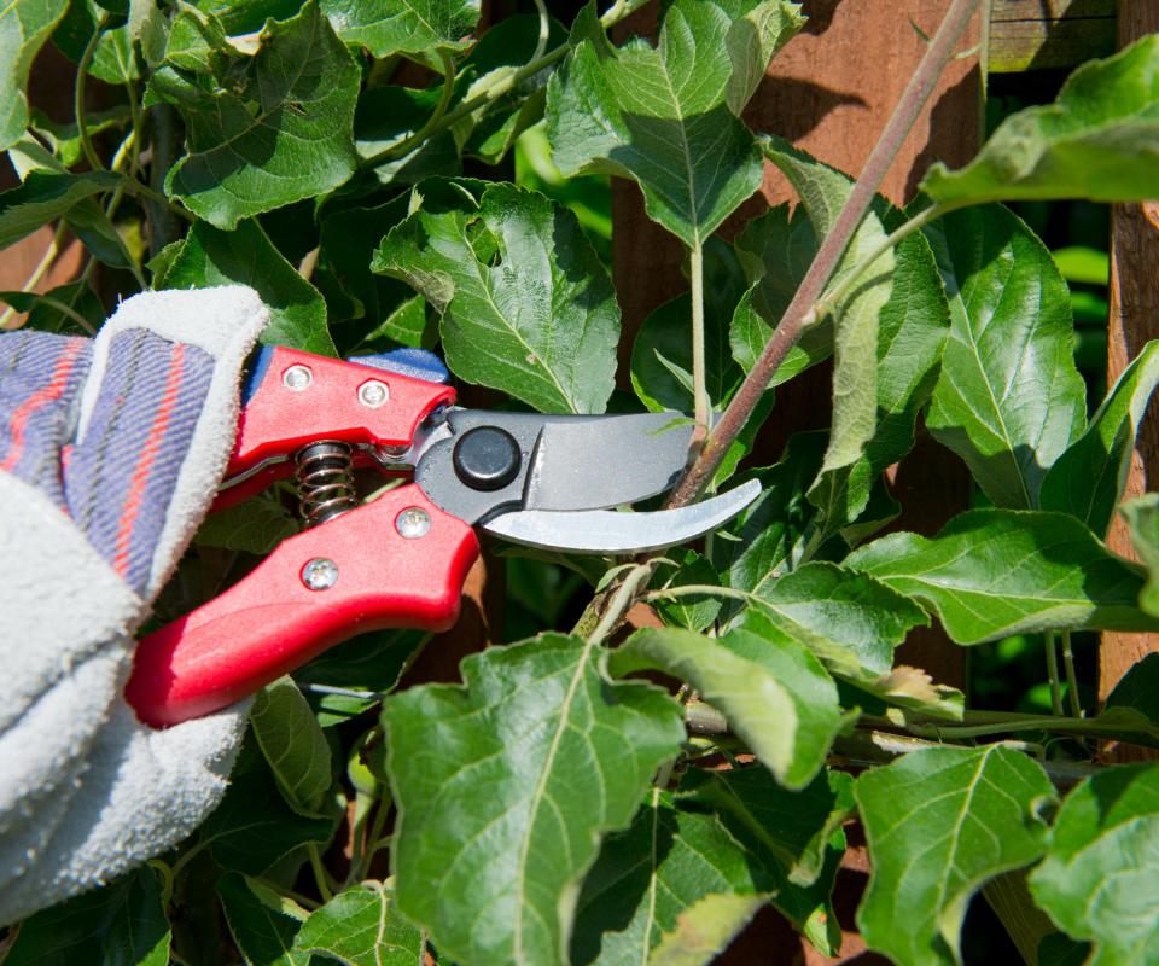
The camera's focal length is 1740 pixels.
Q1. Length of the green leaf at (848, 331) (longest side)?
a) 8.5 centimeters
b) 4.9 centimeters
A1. a

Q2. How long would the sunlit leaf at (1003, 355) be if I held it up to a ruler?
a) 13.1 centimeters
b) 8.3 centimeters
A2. b

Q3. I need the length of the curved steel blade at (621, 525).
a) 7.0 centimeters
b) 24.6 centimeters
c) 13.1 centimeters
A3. a

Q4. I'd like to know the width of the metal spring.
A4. 1.5 centimeters

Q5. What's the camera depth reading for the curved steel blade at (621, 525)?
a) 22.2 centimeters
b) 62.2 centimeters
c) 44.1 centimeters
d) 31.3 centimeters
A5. c

